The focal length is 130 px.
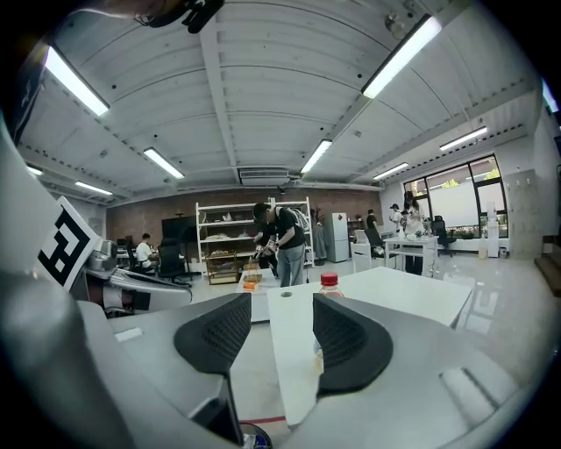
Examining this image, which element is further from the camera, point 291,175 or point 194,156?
point 291,175

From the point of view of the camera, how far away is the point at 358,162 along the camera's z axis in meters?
3.33

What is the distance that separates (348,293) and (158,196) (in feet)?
17.09

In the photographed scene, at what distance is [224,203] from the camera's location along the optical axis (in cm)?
379.1

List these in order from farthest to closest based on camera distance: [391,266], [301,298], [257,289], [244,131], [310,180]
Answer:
[310,180], [391,266], [244,131], [257,289], [301,298]

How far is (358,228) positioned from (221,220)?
4609 millimetres

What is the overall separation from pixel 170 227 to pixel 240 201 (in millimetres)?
2180

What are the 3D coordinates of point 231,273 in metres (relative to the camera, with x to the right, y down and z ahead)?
(-1.190, 1.093, 3.019)

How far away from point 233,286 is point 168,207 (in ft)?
10.67

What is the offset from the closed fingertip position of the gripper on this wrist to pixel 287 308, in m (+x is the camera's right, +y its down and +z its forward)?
(0.034, 0.270, 0.382)

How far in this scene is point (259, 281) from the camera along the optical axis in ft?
5.48

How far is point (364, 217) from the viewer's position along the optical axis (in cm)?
461.9

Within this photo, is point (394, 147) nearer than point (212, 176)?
Yes

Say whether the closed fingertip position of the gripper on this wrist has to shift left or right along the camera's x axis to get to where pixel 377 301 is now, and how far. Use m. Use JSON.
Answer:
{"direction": "right", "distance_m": 0.395}

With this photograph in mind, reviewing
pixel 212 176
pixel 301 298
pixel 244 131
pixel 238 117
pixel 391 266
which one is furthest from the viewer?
pixel 212 176

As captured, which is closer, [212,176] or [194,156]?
[194,156]

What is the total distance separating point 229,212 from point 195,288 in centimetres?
220.6

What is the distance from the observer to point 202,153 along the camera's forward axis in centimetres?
239.4

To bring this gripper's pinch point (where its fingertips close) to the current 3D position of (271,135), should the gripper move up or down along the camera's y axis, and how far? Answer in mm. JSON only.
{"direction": "up", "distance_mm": 1790}

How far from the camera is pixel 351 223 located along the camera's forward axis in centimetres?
440.7

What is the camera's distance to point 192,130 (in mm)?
1689

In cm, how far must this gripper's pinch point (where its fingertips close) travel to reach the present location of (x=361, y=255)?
163.3

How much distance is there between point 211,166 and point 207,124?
1.43 m

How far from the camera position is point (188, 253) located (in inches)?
137.32

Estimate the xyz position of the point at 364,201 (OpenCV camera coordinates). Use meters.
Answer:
(3.237, -1.039, 4.663)

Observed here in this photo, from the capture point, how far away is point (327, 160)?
326.2 cm

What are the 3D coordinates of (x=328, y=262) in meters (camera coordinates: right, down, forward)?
(1.452, 1.074, 3.918)
